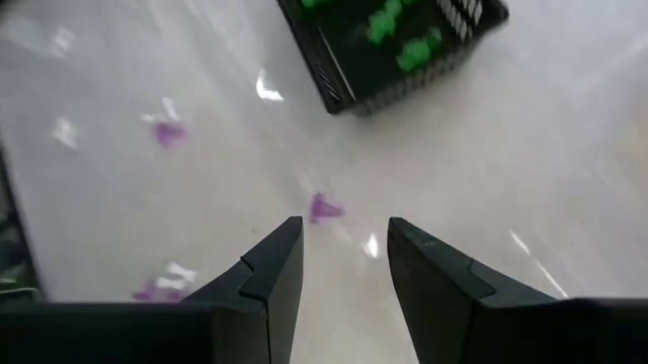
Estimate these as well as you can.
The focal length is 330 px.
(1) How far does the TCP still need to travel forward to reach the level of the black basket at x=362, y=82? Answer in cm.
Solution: 16.4
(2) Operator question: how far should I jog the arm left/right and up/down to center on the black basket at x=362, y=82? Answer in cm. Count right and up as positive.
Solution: +2.0, +3.7
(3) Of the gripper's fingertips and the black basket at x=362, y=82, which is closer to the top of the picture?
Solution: the black basket at x=362, y=82
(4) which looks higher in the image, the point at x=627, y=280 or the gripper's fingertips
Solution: the gripper's fingertips
